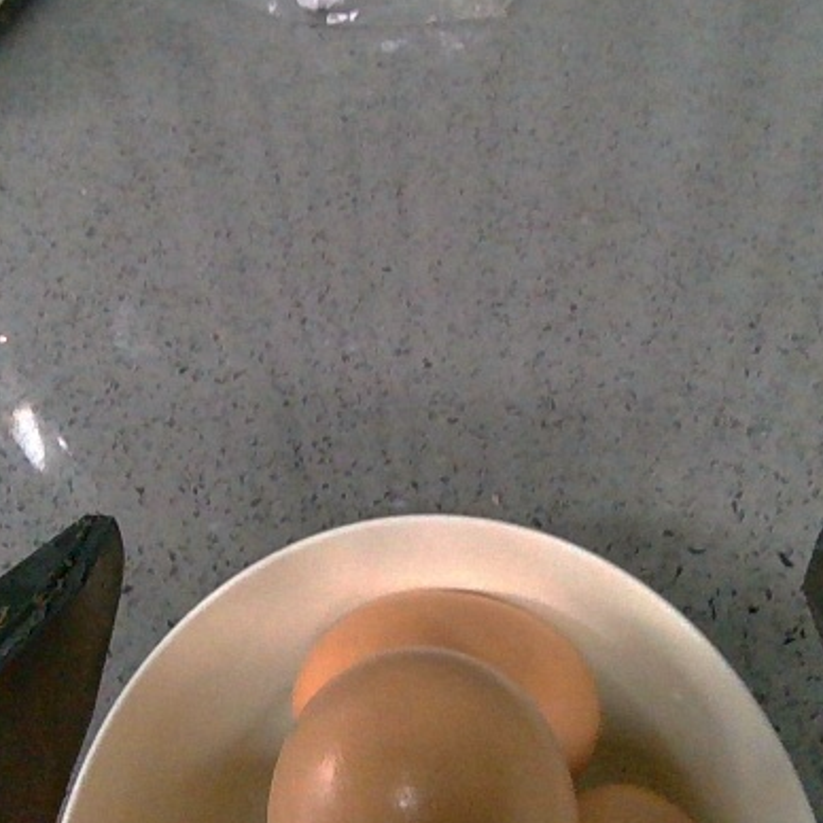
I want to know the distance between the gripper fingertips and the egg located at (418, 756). about 1.6 in
